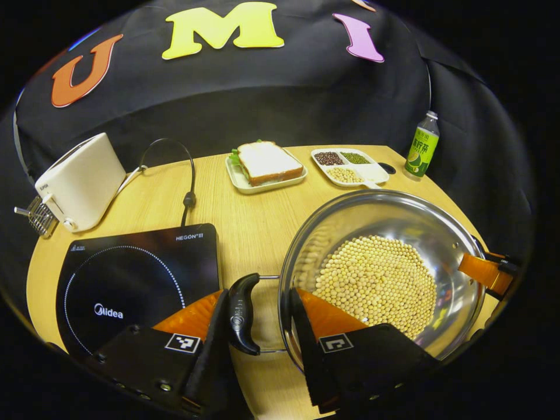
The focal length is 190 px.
The wooden desk at (254, 221) is farther from the camera than the black side handle at (242, 315) by 0.169 m.
The actual distance between the small tray at (242, 181) and the wooden desk at (254, 221) is close to 0.110 m.
The distance of the black side handle at (242, 315) from the black induction cooktop at (137, 280) is about 0.126 m.
From the viewpoint of this photo, pixel (364, 294) is 0.166 m away.
